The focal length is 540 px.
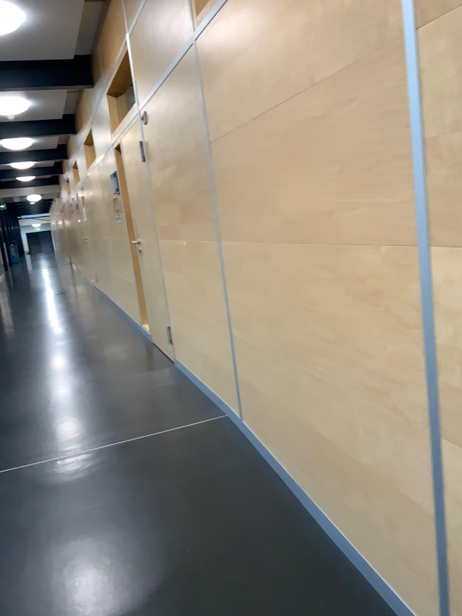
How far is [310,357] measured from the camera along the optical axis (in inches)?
81.0

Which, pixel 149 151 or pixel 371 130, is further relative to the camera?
pixel 149 151

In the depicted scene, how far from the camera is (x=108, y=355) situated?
500 centimetres

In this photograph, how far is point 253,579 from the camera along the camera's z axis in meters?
1.96

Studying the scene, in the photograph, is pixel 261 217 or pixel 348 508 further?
pixel 261 217

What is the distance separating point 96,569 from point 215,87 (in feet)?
6.98

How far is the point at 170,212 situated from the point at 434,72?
2.72 m

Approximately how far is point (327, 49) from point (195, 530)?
1.86m

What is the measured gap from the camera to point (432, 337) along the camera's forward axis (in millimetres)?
1348

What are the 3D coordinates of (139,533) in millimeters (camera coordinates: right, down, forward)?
(-381, 939, 2267)

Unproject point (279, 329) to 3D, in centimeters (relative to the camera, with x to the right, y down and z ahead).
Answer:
(21, 9, 230)

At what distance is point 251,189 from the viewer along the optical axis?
7.60 feet

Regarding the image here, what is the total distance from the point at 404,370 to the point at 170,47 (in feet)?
7.97

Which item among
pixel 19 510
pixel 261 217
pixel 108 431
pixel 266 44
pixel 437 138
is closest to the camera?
pixel 437 138

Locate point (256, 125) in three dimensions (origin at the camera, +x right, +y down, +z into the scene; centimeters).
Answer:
(10, -72, 215)

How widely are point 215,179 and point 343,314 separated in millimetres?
1278

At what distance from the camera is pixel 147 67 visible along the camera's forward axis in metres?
3.70

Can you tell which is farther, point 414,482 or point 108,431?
point 108,431

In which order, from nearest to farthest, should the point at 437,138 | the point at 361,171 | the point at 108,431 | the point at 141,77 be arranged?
1. the point at 437,138
2. the point at 361,171
3. the point at 108,431
4. the point at 141,77

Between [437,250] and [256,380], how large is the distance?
1521mm

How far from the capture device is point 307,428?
86.3 inches

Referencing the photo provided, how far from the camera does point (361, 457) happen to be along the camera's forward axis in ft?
5.92

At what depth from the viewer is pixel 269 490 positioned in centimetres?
248
